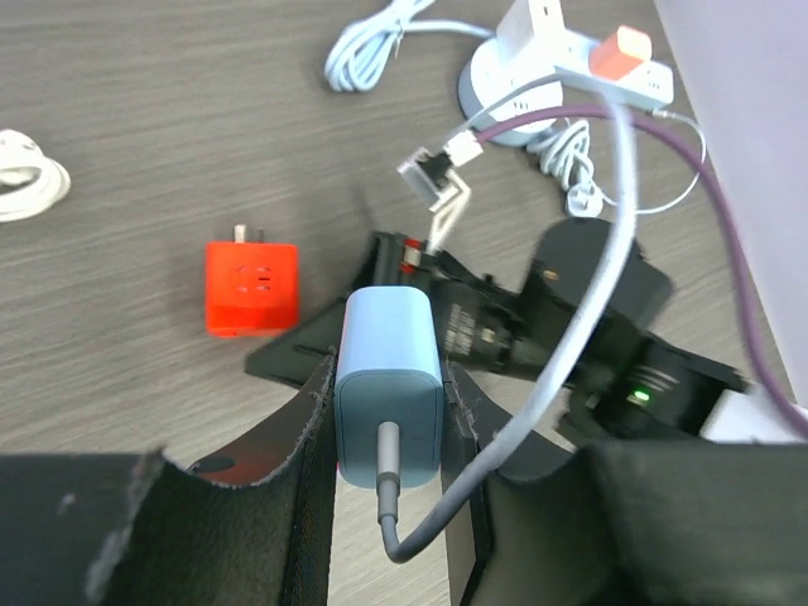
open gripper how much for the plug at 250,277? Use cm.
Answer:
Approximately 5.9 centimeters.
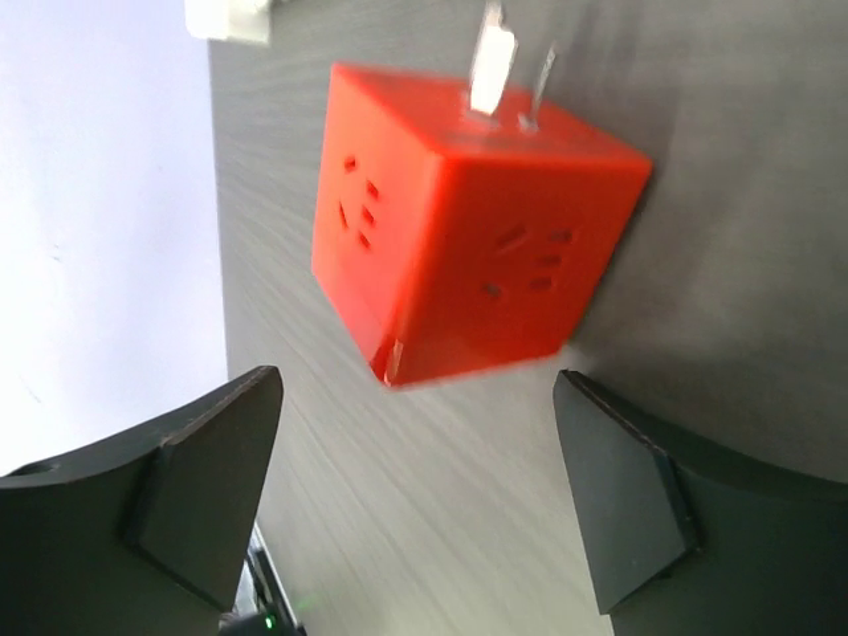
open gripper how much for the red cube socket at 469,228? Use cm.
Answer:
Approximately 7.7 centimeters.
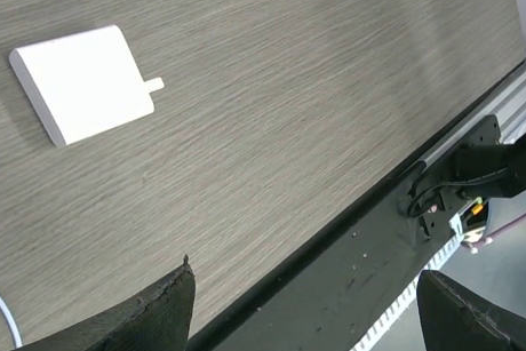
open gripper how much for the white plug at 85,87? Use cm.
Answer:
Approximately 6.0 centimeters.
